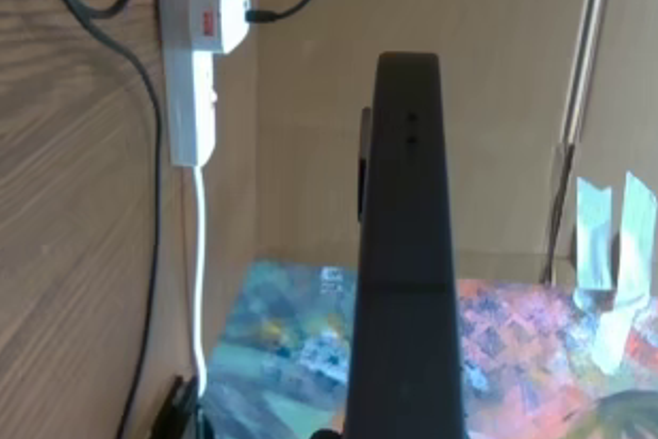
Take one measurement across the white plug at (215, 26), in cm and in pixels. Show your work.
Physical span ≈ 6.2 cm
Endpoints: (163, 30), (245, 24)
Apparent span = √((245 - 163)² + (30 - 24)²) = 82 px
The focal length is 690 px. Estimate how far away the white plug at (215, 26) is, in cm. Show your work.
Distance = focal length · physical span / apparent span = 690 · 6.2 / 82 = 52.2 cm
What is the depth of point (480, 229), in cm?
104.5
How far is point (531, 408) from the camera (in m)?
1.185
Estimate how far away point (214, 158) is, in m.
0.738
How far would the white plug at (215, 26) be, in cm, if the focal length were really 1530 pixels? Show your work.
Distance = focal length · physical span / apparent span = 1530 · 6.2 / 82 = 115.7 cm
